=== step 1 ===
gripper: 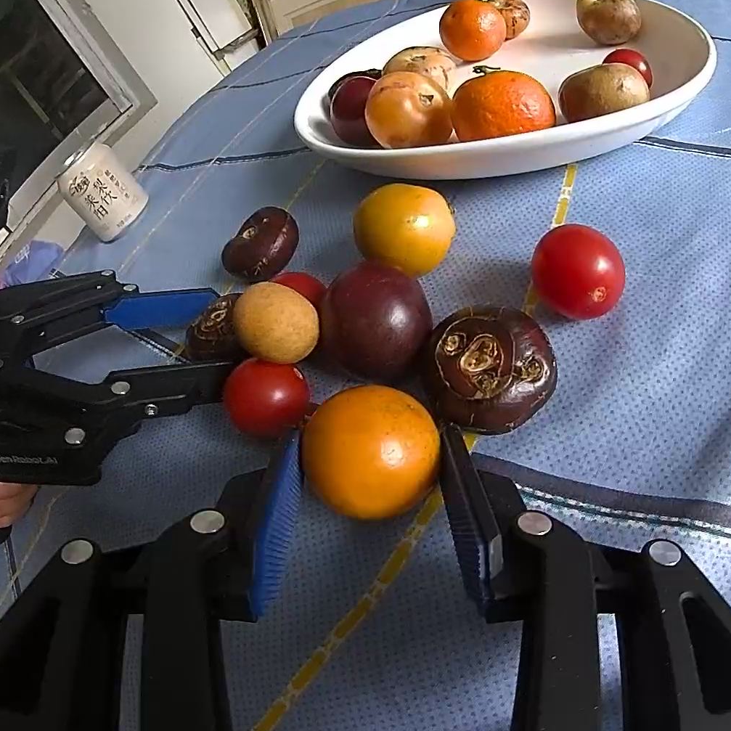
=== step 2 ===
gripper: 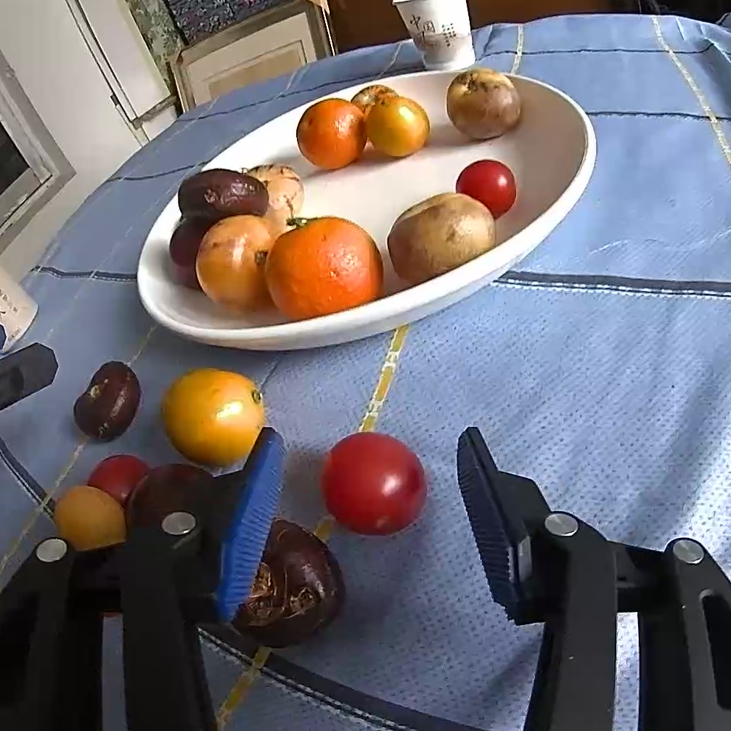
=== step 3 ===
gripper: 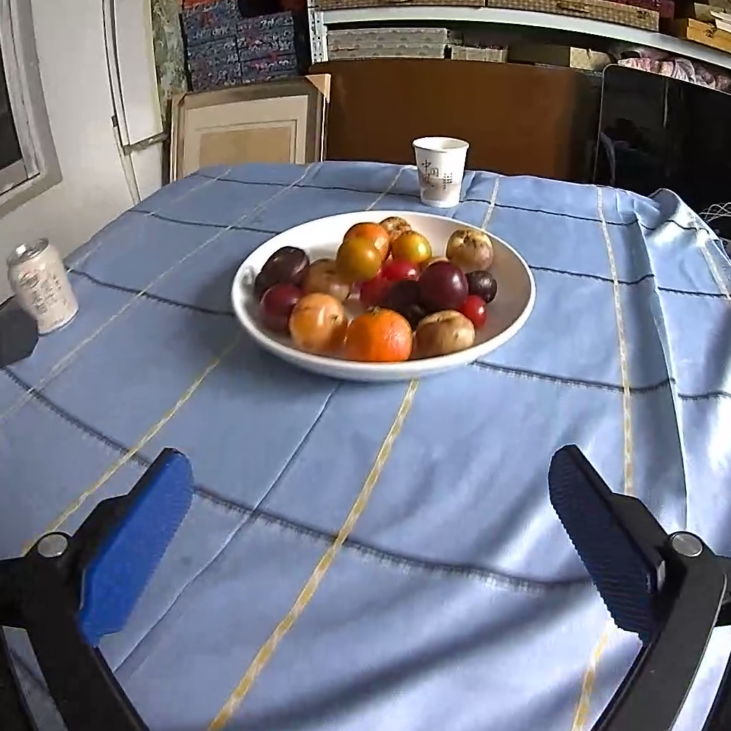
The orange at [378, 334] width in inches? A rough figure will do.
2 inches.
